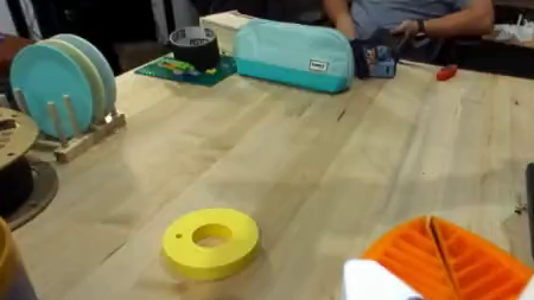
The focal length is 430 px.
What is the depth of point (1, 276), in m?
0.25
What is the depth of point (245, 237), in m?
0.41
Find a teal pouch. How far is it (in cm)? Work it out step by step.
Location: (297, 55)
Edges: (234, 47), (353, 63)
Span in pixels = sqrt((353 - 234)^2 + (63 - 47)^2) = 120 px
Physical span: about 22.6 cm
Distance from the camera = focal length * physical span / span in pixels = 430 * 22.6 / 120 = 81.0 cm
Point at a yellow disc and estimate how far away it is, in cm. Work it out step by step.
Location: (210, 241)
Edges: (163, 244), (256, 244)
Span in pixels = 256 - 163 = 93 px
Physical span: about 8.6 cm
Distance from the camera = focal length * physical span / span in pixels = 430 * 8.6 / 93 = 39.8 cm
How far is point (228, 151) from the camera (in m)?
0.58
